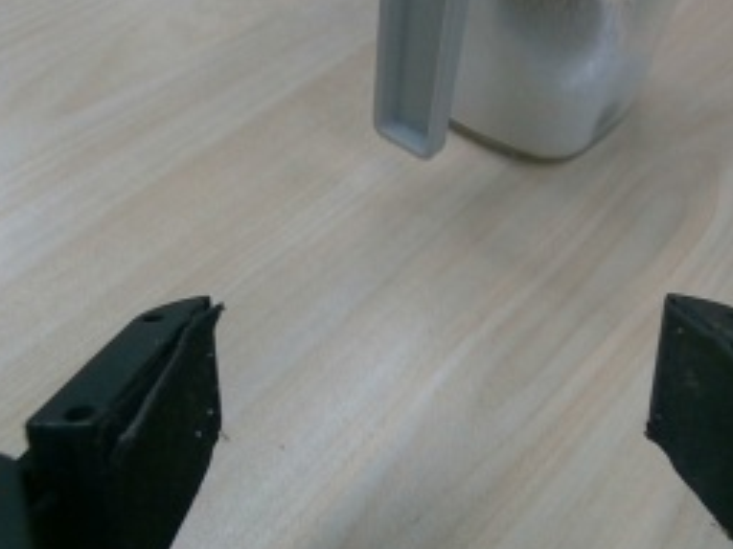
depth order pixel (610,61) vs pixel (288,455) - farther: pixel (610,61)
pixel (257,199) distance to camera (centimeters): 19.8
pixel (524,492) / pixel (610,61) distance (centimeters): 12.3
